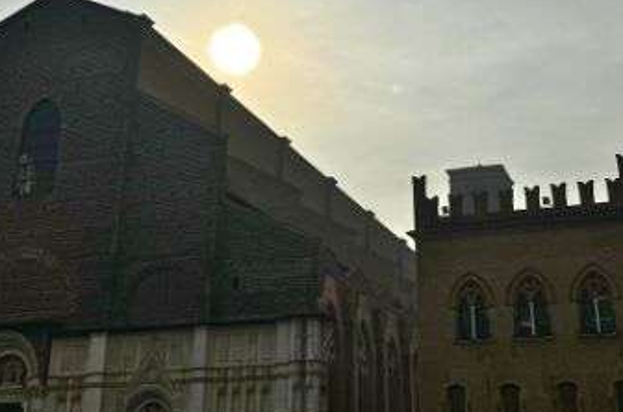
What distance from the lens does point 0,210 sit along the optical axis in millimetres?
41175

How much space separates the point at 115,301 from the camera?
3786cm

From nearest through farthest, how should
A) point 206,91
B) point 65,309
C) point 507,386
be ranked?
point 507,386, point 65,309, point 206,91

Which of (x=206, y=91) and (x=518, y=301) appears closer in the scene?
(x=518, y=301)

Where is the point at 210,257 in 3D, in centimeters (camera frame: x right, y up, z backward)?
(-397, -196, -3699)

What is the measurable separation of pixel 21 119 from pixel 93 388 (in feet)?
44.1

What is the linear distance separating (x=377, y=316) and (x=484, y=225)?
11.5 m

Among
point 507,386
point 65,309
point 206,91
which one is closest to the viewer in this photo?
point 507,386

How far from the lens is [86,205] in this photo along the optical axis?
39.7m

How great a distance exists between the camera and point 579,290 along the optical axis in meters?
32.6

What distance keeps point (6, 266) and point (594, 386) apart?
24040 mm

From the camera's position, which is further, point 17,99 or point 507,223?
point 17,99

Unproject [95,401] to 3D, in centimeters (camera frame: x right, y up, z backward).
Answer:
(-825, -741, -3641)

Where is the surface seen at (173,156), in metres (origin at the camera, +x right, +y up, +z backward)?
(-5.85, 2.11, -39.45)

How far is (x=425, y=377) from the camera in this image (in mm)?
33277

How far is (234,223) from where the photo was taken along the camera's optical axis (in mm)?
37716

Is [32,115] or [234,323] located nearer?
[234,323]

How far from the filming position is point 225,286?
1444 inches

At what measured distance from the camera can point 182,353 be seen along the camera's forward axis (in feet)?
119

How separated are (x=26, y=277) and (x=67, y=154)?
5.59 meters

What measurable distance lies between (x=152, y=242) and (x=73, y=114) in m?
7.76

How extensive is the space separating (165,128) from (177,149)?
118 centimetres

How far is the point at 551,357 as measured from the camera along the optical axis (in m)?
32.2
